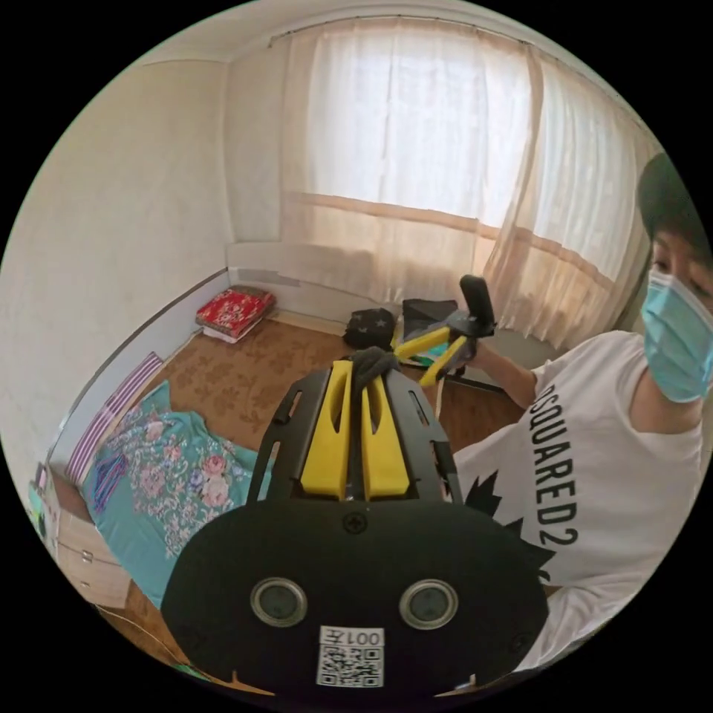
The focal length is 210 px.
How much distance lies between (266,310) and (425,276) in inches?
52.45

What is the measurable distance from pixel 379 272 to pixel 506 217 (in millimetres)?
965

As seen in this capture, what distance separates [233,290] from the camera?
5.558 ft

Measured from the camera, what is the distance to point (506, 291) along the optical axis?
122.5cm

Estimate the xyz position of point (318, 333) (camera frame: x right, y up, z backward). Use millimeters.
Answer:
(-324, 249, -1660)

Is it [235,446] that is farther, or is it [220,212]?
[220,212]

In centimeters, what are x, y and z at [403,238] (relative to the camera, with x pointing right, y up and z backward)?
(29.4, 82.6, -122.7)

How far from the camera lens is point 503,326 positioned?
1.385m

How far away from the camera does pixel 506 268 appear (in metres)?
1.138

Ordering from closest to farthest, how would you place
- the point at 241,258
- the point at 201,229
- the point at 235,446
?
the point at 235,446 → the point at 201,229 → the point at 241,258

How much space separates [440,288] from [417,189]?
690 millimetres

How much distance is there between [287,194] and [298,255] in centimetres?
48.6

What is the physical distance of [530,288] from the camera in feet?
3.764

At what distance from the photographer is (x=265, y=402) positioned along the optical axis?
117.3 cm

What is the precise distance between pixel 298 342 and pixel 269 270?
2.316ft

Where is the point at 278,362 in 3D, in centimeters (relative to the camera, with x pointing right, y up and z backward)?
(-56.2, 0.8, -140.3)

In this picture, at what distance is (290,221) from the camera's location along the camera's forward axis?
1.327 metres

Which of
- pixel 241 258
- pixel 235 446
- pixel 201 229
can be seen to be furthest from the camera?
pixel 241 258

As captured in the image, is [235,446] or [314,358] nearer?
[235,446]

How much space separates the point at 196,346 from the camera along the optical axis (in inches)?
55.95

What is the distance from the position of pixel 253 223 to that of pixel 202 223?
45.5 centimetres

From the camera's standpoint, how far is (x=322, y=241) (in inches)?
54.13

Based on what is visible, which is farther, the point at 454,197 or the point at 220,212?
the point at 220,212
